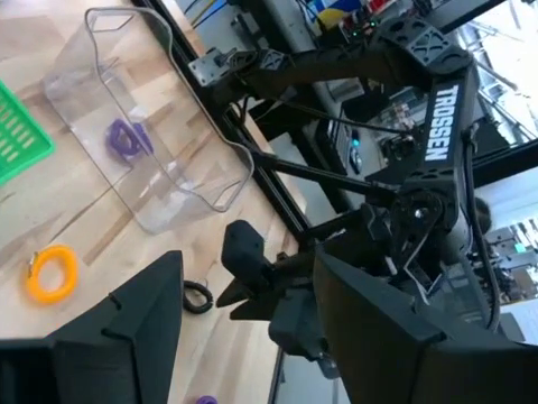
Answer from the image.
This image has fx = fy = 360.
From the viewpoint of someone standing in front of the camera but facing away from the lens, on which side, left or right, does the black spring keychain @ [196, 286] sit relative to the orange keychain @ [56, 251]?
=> right
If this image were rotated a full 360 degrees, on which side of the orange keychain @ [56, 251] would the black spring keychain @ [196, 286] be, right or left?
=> right
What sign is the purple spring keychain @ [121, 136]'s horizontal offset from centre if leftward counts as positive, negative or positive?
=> positive
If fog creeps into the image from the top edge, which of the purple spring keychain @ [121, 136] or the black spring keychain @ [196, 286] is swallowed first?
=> the purple spring keychain
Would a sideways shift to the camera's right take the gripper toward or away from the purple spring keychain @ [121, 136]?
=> away from
